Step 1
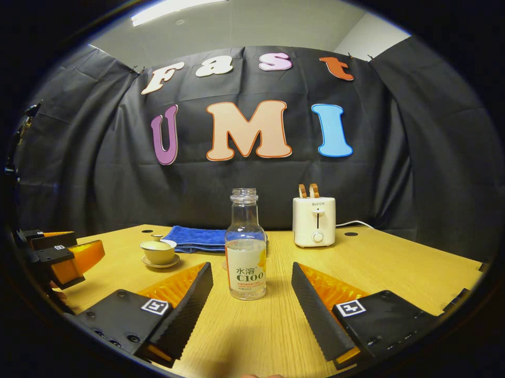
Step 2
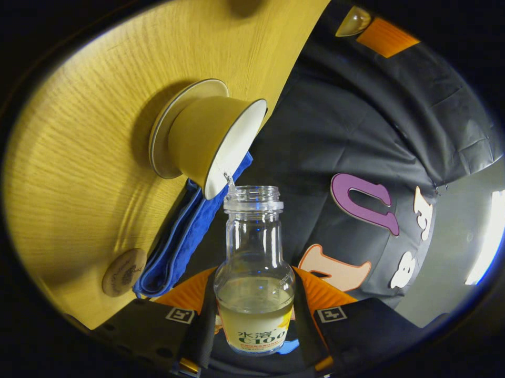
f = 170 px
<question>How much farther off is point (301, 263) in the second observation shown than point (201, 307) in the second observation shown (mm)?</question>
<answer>~406 mm</answer>
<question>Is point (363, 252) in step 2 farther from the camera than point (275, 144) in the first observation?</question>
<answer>no</answer>
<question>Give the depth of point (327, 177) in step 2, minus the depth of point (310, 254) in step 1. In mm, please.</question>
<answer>100 mm</answer>
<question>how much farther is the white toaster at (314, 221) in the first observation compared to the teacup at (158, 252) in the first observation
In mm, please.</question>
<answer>~151 mm</answer>
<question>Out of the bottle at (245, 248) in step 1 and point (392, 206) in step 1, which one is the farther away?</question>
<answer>point (392, 206) in step 1</answer>
